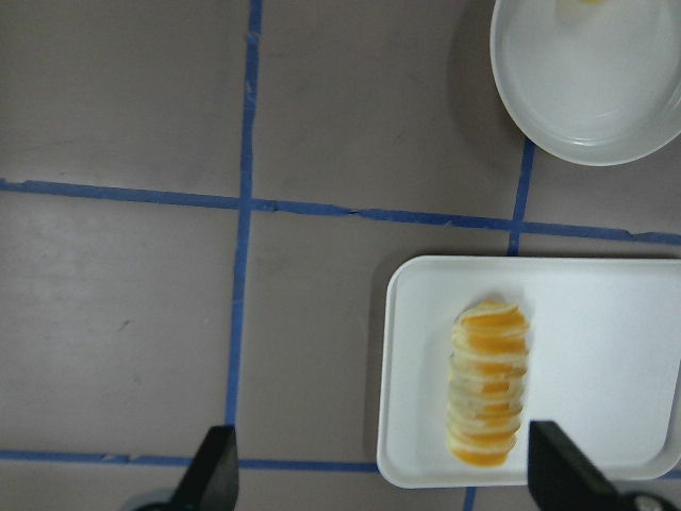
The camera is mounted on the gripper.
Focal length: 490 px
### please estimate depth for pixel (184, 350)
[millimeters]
About 435 millimeters

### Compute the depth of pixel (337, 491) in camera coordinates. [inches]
About 18.7 inches

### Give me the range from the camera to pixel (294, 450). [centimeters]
About 46.2 centimeters

